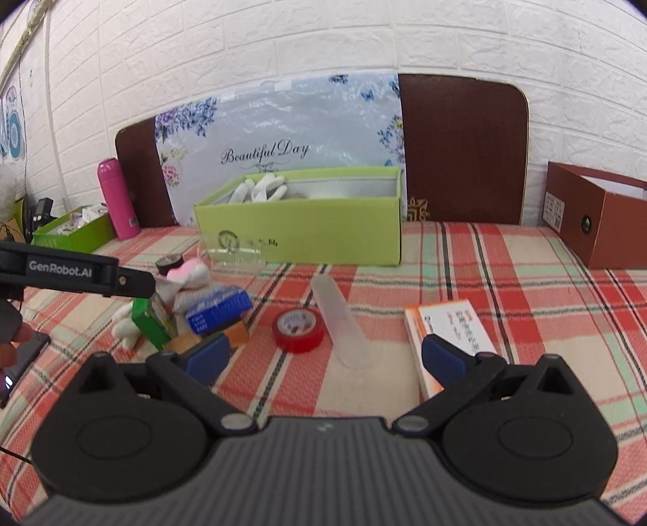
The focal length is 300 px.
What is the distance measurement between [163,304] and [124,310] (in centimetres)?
4.8

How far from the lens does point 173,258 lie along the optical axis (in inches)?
16.57

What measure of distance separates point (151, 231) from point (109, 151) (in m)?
0.277

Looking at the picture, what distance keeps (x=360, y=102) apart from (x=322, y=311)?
1.071 ft

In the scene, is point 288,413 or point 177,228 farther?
point 177,228

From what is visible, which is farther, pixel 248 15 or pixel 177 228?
pixel 177 228

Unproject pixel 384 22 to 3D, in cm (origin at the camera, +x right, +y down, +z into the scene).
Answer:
(9.8, -38.5, 36.3)

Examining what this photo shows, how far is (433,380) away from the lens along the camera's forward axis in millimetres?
197

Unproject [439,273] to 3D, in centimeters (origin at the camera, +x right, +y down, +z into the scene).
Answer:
(13.9, 1.4, 34.3)

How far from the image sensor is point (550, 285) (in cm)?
28.5

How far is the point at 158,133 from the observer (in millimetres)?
521

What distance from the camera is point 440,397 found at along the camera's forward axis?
6.6 centimetres

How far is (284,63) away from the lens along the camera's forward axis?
0.434 meters

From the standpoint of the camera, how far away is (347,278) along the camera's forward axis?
35.7cm

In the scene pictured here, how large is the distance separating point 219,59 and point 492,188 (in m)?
0.540

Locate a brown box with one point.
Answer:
(599,219)

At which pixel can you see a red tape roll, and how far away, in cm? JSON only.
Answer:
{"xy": [299, 330], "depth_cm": 26.4}

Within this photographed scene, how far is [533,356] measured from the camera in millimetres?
215

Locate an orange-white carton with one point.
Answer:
(451, 337)

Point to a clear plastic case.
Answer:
(340,324)
